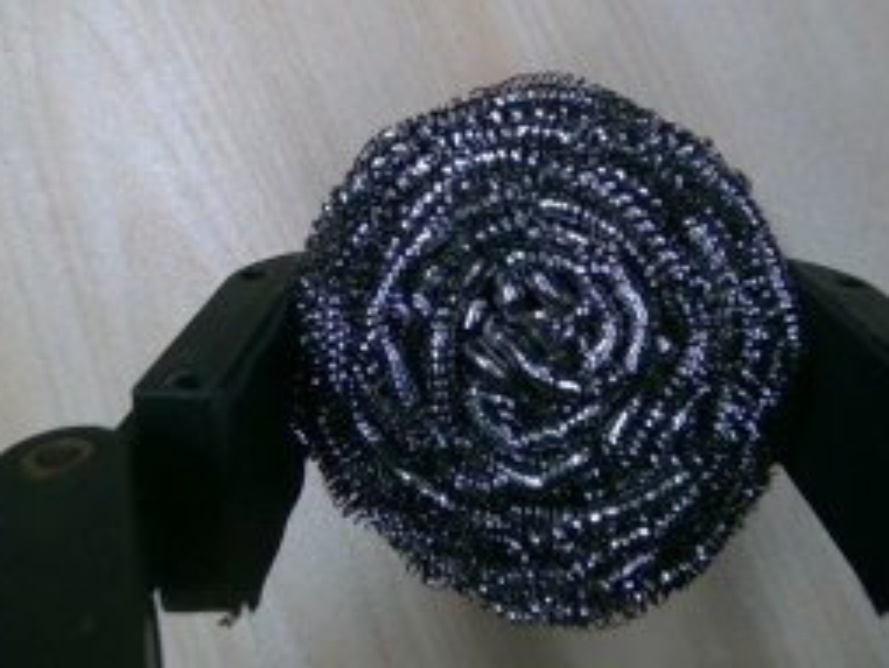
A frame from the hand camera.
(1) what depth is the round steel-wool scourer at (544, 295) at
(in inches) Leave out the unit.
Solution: 3.1
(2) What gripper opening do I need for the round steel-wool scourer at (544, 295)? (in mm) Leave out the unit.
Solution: 55
